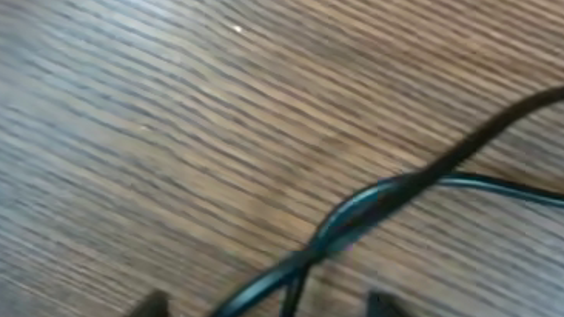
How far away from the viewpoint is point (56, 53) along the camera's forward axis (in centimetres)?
11.9

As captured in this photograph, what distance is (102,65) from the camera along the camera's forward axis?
119 millimetres

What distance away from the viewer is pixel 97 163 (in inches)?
4.81

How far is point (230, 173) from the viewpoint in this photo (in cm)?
12.2

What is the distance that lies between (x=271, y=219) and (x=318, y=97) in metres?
0.03

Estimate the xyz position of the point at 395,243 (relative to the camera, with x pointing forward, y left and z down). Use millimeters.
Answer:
(122, -27, 21)

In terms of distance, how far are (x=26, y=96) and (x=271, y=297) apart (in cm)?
7.8

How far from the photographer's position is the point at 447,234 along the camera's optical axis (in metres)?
0.12

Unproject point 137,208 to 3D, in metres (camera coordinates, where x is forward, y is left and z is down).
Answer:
(0.123, 0.035, 0.012)

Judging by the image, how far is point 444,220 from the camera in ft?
0.40

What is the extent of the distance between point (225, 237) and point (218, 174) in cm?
1.6

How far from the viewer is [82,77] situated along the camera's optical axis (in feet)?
0.39

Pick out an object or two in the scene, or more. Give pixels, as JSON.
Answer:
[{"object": "crossed cable", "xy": [356, 211]}]

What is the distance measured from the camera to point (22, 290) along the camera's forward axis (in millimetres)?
126
